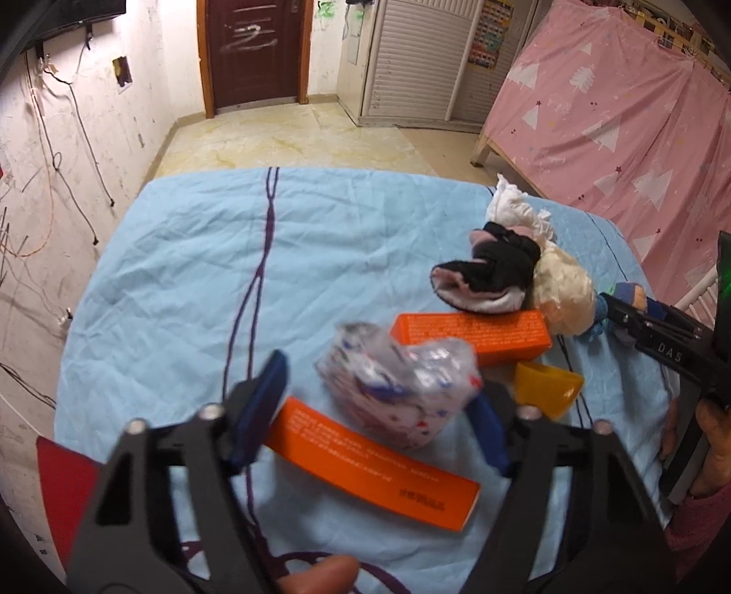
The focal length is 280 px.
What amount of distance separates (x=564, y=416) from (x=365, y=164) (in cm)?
164.2

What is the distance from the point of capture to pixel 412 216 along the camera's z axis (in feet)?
0.678

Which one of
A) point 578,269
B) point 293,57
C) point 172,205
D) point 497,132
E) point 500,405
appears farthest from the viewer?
point 293,57

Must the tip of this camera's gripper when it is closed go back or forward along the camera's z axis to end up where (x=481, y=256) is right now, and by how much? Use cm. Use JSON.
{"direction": "forward", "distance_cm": 2.1}

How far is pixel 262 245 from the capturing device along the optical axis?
0.172 m

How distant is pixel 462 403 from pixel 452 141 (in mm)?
2281

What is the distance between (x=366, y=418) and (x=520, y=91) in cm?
183.3

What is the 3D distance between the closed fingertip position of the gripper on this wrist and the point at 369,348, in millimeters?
41

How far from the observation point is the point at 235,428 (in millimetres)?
67

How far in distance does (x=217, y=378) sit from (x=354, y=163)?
1614 mm

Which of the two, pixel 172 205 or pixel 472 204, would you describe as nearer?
pixel 172 205

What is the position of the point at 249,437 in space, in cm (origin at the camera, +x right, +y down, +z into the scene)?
(-3.6, 4.4, 7.0)

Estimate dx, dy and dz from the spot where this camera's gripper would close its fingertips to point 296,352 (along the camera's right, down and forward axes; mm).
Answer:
(-37, -2, 7)

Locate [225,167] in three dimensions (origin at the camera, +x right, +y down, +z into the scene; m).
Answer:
(-0.858, -0.718, 1.399)

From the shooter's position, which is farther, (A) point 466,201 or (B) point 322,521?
(A) point 466,201

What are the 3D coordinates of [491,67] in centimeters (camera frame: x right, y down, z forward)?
(99.1, -180.3, 160.7)

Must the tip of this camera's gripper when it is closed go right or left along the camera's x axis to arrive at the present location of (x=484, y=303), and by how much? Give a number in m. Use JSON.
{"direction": "right", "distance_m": 0.058}

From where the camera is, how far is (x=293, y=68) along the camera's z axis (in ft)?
5.711

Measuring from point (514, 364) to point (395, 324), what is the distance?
0.263 ft

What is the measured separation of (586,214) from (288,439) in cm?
38.6

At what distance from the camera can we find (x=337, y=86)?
1.979 metres

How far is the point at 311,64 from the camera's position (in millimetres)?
1747

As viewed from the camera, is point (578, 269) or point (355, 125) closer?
point (578, 269)

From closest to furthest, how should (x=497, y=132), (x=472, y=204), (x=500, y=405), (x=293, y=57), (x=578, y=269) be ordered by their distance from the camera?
(x=500, y=405) < (x=578, y=269) < (x=472, y=204) < (x=497, y=132) < (x=293, y=57)

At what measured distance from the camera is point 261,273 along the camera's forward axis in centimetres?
16.1

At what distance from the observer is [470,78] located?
168.2cm

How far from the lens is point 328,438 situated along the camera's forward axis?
9.7 cm
